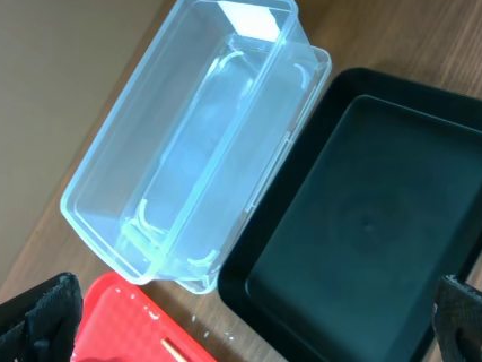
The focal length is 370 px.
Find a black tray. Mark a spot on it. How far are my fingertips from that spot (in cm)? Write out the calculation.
Where the fingertips would meet: at (255, 292), depth: about 9.5 cm
Black tray: at (374, 221), depth: about 34.7 cm
Forward = object depth - fingertip depth = 34.7 - 9.5 = 25.2 cm
Right of the fingertips: about 11.2 cm
Down from the fingertips: about 2.5 cm
Straight-line distance = sqrt(forward^2 + right^2 + down^2) = sqrt(25.2^2 + 11.2^2 + 2.5^2) = 27.7 cm
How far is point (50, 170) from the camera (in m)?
0.61
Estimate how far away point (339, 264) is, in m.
0.35
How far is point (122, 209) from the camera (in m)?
0.50
